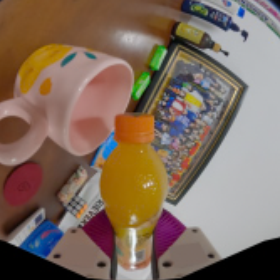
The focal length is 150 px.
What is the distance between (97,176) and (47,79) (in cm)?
45.7

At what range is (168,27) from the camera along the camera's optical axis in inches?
14.02

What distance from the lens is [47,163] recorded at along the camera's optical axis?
8.79 inches

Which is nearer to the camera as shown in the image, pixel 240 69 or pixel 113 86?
pixel 113 86

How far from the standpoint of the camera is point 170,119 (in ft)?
1.758

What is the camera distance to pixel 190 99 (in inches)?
20.02

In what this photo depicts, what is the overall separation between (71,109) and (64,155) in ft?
0.724

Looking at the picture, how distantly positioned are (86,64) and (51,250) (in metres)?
0.380

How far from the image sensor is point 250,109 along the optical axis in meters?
0.510

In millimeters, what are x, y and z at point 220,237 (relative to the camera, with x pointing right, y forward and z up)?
(530, 672, -611)

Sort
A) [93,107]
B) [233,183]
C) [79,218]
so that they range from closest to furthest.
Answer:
[93,107] < [79,218] < [233,183]

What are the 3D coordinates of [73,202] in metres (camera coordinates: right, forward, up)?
(-0.192, 0.361, -0.175)

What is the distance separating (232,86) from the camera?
46.8 cm

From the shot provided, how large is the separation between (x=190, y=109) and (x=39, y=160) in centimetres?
49.8

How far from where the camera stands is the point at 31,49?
3.57 inches

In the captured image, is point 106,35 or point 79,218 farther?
point 79,218

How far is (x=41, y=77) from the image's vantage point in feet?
0.277

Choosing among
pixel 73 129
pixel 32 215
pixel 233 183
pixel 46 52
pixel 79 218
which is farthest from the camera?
pixel 233 183

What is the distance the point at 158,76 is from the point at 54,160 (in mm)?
426

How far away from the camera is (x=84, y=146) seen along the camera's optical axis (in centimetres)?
13.3

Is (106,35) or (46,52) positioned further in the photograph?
(106,35)

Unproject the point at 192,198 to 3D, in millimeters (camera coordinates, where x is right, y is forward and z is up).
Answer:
(265, 663, -291)

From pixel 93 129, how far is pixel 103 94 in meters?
0.043
